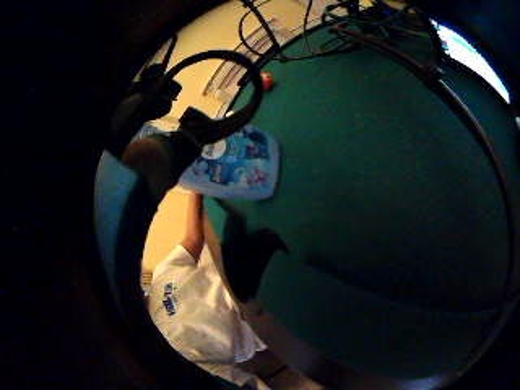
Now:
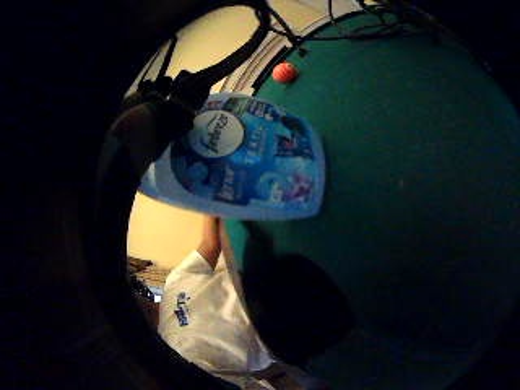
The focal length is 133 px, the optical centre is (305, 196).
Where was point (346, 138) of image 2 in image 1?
[299, 140]
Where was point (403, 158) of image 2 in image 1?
[336, 151]
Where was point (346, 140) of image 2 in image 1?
[299, 141]
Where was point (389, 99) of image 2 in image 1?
[334, 105]
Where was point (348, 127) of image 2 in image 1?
[301, 130]
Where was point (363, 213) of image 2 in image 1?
[305, 197]
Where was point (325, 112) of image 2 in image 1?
[288, 118]
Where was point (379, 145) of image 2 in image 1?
[320, 143]
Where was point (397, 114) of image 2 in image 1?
[337, 117]
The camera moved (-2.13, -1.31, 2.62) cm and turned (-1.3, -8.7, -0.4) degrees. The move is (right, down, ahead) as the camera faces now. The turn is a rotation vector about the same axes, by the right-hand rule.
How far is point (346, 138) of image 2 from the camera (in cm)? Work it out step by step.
Match in image 1: (299, 140)
Lens distortion: too large to triangulate
Estimated depth ≈ 10.3 cm
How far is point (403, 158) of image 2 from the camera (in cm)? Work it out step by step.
Match in image 1: (336, 151)
Lens distortion: too large to triangulate
Estimated depth ≈ 6.4 cm
